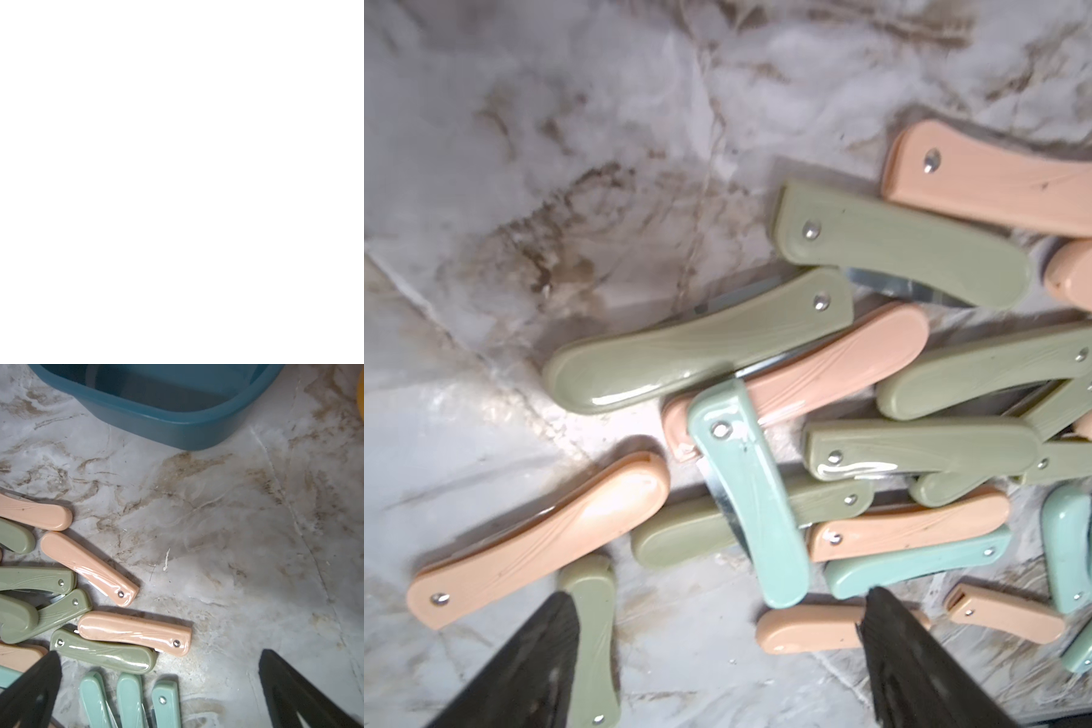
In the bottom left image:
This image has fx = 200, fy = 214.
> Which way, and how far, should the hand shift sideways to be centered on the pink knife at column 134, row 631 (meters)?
0.023 meters to the left
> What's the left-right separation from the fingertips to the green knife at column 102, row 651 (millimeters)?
51 millimeters to the left
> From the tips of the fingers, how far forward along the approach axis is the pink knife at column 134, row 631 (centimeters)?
around 5.8 centimeters
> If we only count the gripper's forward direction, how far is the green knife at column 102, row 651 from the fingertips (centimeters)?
around 5.5 centimeters
